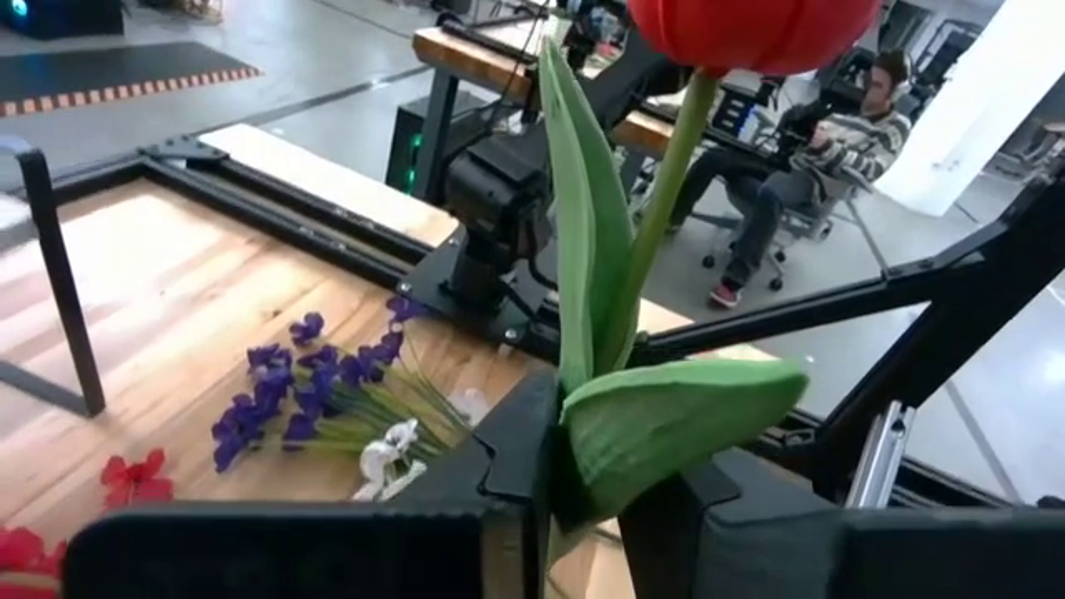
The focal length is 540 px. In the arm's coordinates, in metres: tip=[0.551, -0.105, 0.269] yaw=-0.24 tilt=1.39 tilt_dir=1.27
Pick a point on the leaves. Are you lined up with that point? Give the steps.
Leaves: pixel (668, 423)
Going straight down, the gripper lands at: (586, 397)
Gap right in the image: about -0.001 m
Gap up in the image: about -0.033 m
Image right, in the arm's axes = (cos(yaw), sin(yaw)) = (cos(-0.24), sin(-0.24)) = (0.971, -0.238)
Image up, in the arm's axes = (-sin(yaw), cos(yaw)) = (0.238, 0.971)
Move = gap right * image right + gap up * image up = -0.001 * (0.971, -0.238) + (-0.033) * (0.238, 0.971) = (-0.009, -0.032) m
New position = tip + move = (0.551, -0.105) + (-0.009, -0.032) = (0.542, -0.137) m
Length of the move = sqrt((-0.009)^2 + (-0.032)^2) = 0.033 m
Lined up (within 0.02 m)? 0.033 >= 0.02, so no
